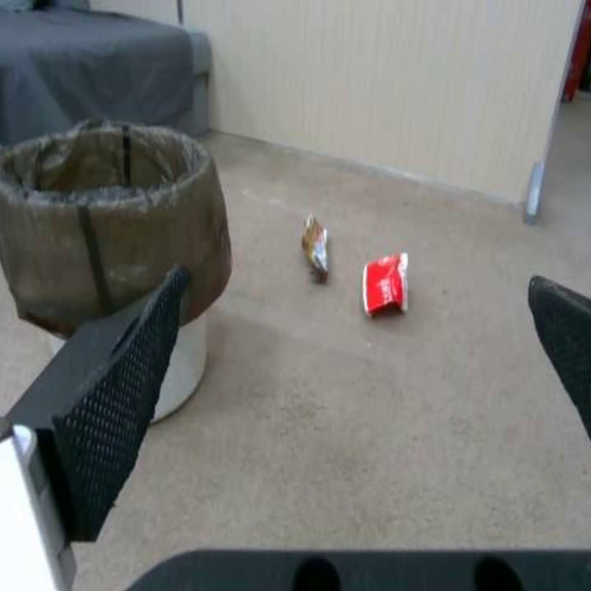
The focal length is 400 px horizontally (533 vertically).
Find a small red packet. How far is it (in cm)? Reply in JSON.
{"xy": [385, 280], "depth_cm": 82.0}
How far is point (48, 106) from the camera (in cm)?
92.0
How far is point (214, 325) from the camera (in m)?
0.742
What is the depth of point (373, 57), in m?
1.345
